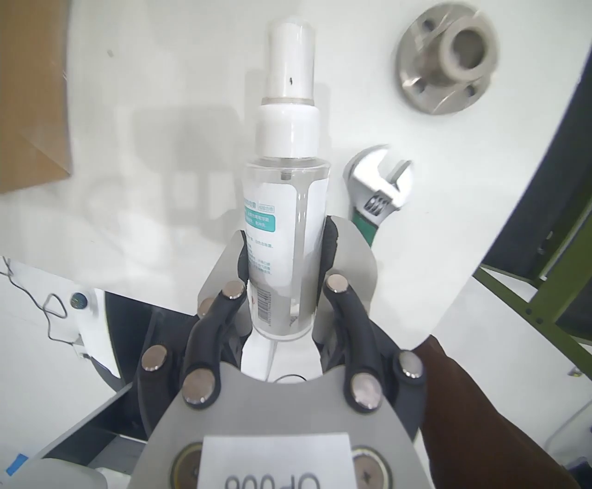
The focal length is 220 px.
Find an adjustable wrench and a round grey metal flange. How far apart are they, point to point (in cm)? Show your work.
Adjustable wrench: at (379, 184), depth ~ 14.1 cm
Round grey metal flange: at (446, 64), depth ~ 10.2 cm
Offset in the image plane ~ 5.7 cm
Depth offset = 14.1 - 10.2 = 3.9 cm
Straight-line distance = sqrt(offset in the image plane**2 + depth offset**2) = sqrt(5.7**2 + 3.9**2) = 6.9 cm
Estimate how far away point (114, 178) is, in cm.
16.1
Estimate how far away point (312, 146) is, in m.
0.082
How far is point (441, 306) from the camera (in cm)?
18.0
